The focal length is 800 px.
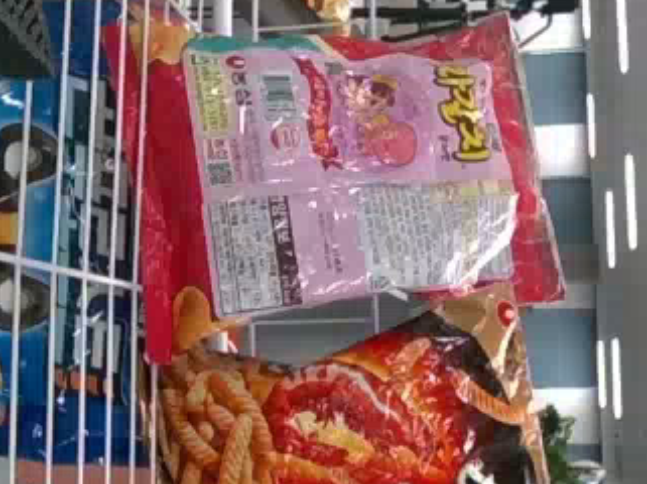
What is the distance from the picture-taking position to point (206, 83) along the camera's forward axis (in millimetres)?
413

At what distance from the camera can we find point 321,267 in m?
0.401

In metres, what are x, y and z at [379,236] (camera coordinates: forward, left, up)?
(0.412, -0.030, 0.002)

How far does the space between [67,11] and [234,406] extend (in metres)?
0.236

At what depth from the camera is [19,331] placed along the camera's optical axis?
43.2 centimetres

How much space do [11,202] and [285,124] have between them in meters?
0.160

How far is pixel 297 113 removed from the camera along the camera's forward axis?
0.415m

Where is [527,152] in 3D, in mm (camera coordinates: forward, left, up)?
(461, -119, 52)

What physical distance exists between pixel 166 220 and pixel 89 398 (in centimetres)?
11.2

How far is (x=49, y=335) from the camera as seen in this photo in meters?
0.435

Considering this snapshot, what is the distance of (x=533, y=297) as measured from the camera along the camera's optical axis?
459 millimetres

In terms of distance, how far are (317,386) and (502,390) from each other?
0.321 feet

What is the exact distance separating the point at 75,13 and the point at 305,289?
208 millimetres

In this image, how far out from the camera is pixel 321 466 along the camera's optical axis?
38.1 centimetres

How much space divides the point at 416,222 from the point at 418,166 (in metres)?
0.031

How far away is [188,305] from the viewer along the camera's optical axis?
15.46 inches

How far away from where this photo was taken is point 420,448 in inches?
15.29

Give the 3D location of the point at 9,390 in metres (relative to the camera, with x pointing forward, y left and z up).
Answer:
(0.427, 0.166, -0.079)
